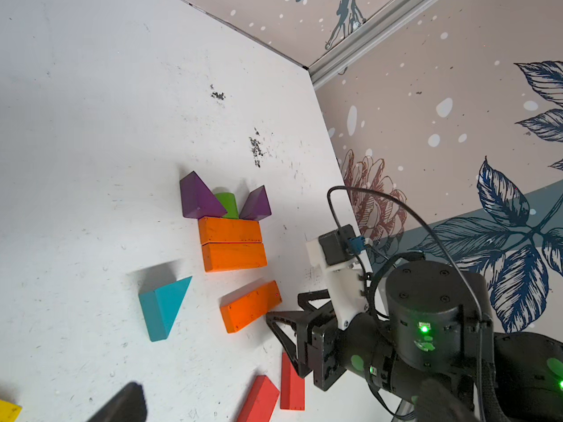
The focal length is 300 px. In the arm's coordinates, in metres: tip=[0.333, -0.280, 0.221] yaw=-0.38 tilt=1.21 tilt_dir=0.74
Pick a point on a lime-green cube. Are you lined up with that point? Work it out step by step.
Lime-green cube: pixel (226, 204)
Spot straight below the gripper: (64, 405)
Error right in the picture ~ 0.107 m
Error up in the picture ~ 0.205 m
Picture right, in the arm's axes = (cos(yaw), sin(yaw)) = (cos(-0.38), sin(-0.38)) = (0.929, -0.371)
Picture up, in the arm's axes = (-sin(yaw), cos(yaw)) = (0.371, 0.929)
Move = error right * picture right + error up * picture up = 0.107 * (0.929, -0.371) + 0.205 * (0.371, 0.929) = (0.175, 0.151) m
New position = tip + move = (0.333, -0.280) + (0.175, 0.151) = (0.508, -0.129) m
Distance to move = sqrt(0.175**2 + 0.151**2) = 0.231 m
Lined up (within 0.02 m)? 0.231 >= 0.02, so no
